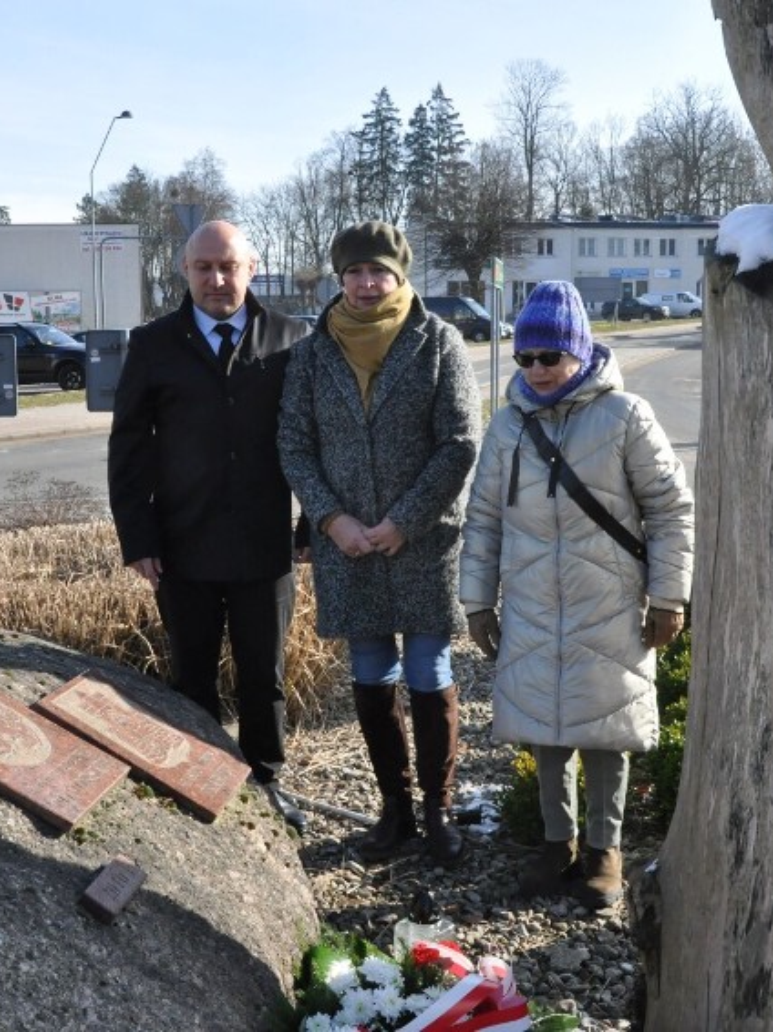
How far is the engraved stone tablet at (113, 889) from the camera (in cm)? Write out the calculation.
Opposite edges: (132, 860), (92, 914)
Physical span ≈ 13.8 cm
Apparent span = sqrt((132 - 92)^2 + (914 - 860)^2) = 67 px
Focal length ≈ 1340 px
Distance = focal length * physical span / apparent span = 1340 * 13.8 / 67 = 276.0 cm
